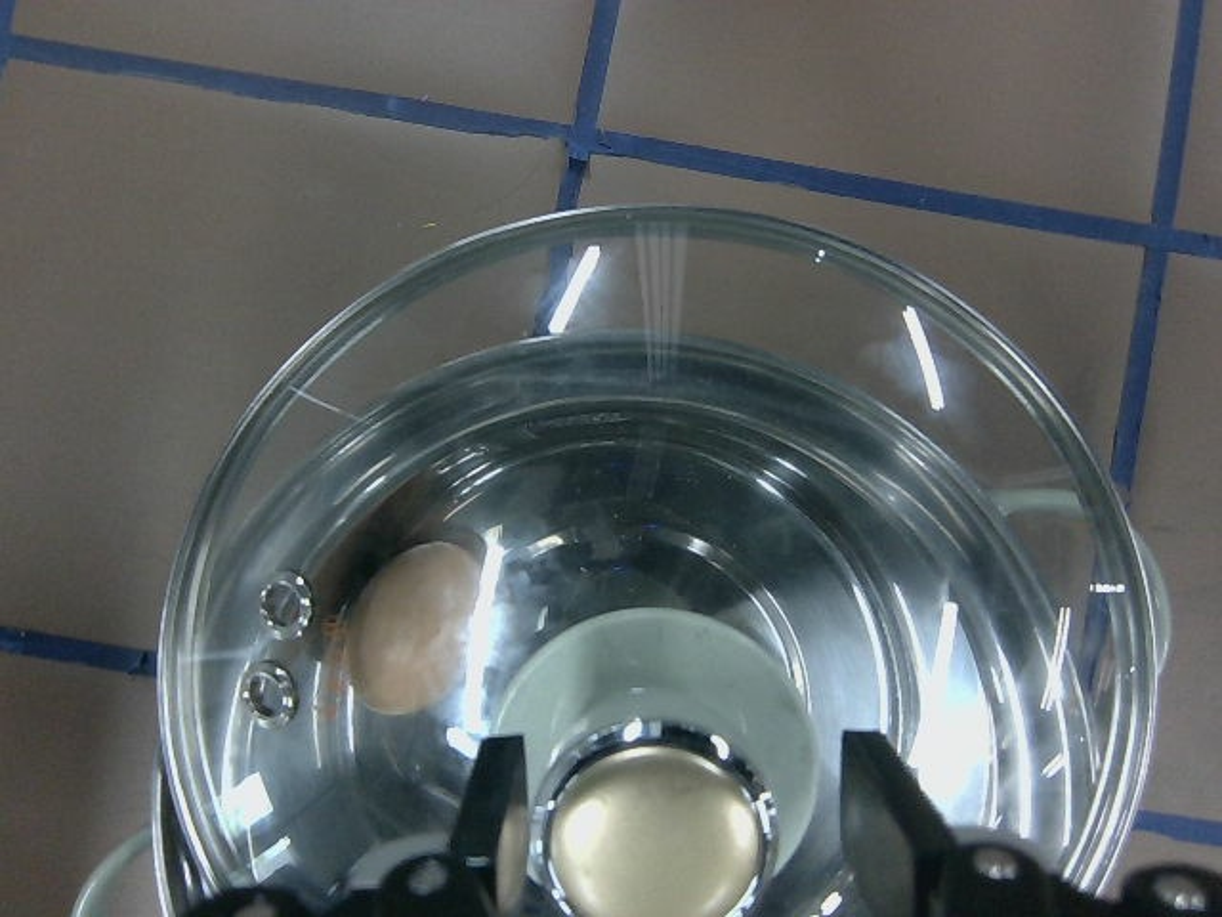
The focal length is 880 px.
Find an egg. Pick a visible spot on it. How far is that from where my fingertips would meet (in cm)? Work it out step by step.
Where the fingertips would meet: pixel (682, 784), depth ≈ 16.0 cm
Egg: pixel (409, 621), depth ≈ 23.1 cm
Forward = object depth - fingertip depth = 23.1 - 16.0 = 7.1 cm
Right of the fingertips ≈ -6.6 cm
Down from the fingertips ≈ -1.6 cm
Total distance = sqrt(forward^2 + right^2 + down^2) = sqrt(7.1^2 + (-6.6)^2 + (-1.6)^2) = 9.8 cm
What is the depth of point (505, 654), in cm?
23.7
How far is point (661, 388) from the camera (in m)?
0.22
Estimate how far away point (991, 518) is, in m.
0.21
